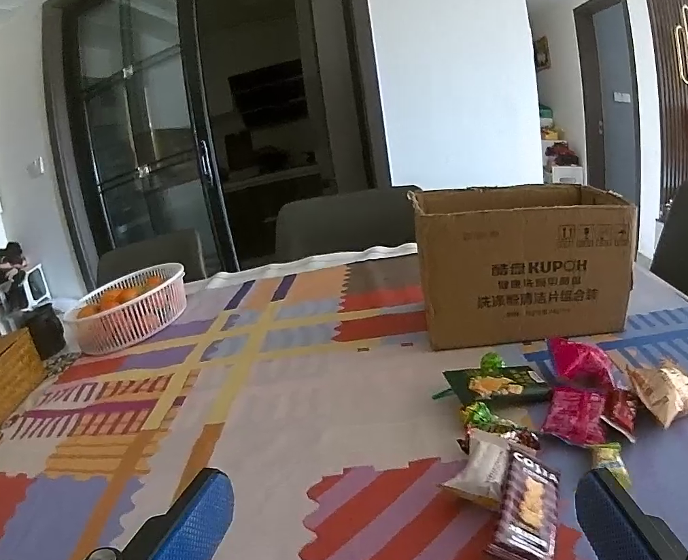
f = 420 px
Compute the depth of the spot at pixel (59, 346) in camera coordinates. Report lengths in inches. 28.1 in
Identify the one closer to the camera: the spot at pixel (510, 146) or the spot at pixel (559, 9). the spot at pixel (510, 146)
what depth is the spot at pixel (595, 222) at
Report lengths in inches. 14.1 in
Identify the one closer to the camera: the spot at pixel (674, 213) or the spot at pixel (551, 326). the spot at pixel (551, 326)
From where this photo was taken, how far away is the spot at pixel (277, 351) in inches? 20.0 in
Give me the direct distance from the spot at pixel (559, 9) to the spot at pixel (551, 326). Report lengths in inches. 158.8 in
